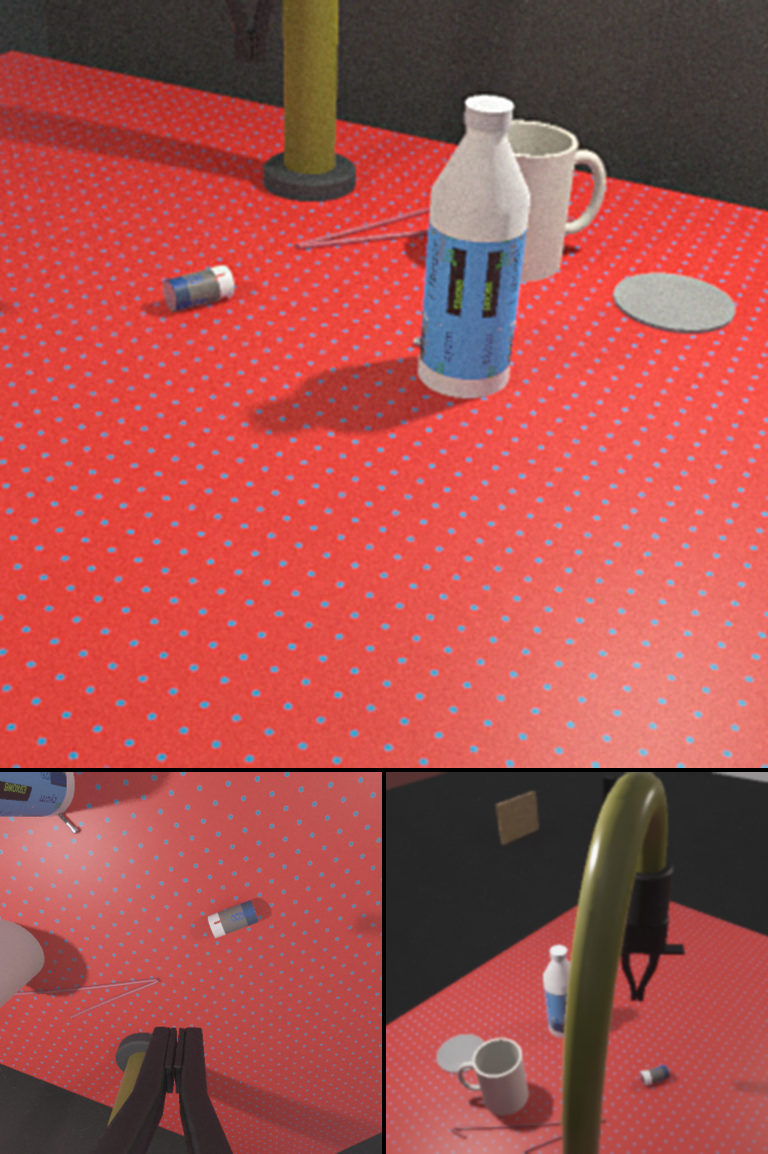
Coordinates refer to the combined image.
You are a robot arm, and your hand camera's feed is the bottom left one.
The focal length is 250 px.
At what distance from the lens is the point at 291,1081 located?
0.43 metres

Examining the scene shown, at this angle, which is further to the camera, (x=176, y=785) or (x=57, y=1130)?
(x=57, y=1130)

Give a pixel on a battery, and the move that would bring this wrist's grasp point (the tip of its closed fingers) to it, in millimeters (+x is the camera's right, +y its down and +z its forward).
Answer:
(233, 918), offset (51, -82, 150)

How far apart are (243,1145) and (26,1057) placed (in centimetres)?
47.7

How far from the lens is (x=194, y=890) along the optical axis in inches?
10.81

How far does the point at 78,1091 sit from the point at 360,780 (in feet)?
1.95

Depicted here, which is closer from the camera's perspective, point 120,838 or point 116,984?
point 120,838

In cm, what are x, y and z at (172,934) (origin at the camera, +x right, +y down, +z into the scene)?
(-2.2, -3.4, 30.3)

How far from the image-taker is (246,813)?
236mm

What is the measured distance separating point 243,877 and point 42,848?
0.21 meters

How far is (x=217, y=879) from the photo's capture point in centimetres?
26.8

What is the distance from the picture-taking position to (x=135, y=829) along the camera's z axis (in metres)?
0.25

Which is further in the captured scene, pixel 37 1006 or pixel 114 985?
pixel 37 1006

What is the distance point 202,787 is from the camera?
22.8cm

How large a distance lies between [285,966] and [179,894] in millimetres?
162

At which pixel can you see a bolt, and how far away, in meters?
(68,824), 0.245 meters

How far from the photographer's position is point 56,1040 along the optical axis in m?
0.40

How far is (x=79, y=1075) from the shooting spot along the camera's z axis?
447 millimetres

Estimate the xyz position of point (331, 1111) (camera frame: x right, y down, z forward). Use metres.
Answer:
(0.274, 0.289, 0.473)
